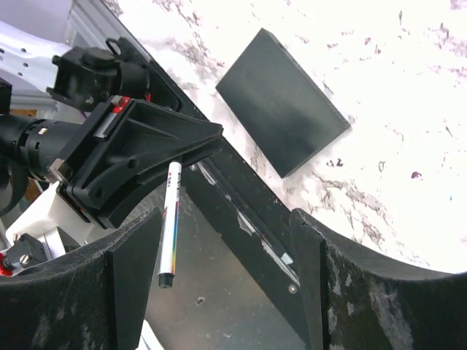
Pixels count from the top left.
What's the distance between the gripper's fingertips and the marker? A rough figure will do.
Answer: 6 cm, roughly.
